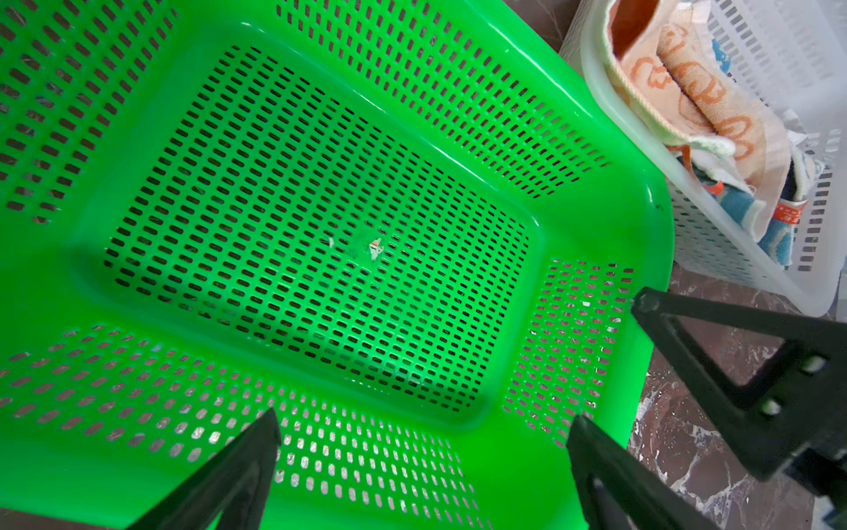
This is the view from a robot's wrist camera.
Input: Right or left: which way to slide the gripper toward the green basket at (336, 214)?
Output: left
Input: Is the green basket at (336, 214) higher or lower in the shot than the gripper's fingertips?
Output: higher
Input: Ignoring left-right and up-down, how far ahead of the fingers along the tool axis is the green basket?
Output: approx. 15.4 cm
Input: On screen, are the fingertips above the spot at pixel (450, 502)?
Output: yes
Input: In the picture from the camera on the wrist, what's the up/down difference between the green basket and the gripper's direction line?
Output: up: 1.9 cm
